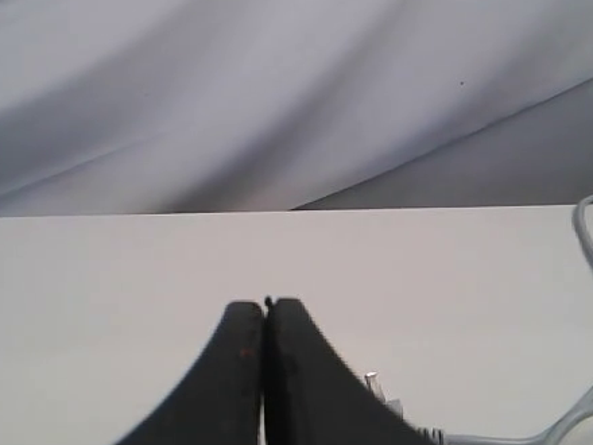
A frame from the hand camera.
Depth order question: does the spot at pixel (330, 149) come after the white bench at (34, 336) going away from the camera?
Yes.
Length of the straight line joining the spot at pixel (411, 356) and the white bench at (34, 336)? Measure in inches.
11.2
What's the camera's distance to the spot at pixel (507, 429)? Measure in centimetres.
39.9
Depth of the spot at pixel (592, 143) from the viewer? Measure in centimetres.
92.9
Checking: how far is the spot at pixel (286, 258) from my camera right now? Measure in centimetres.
60.9
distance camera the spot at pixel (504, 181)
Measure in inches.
37.6
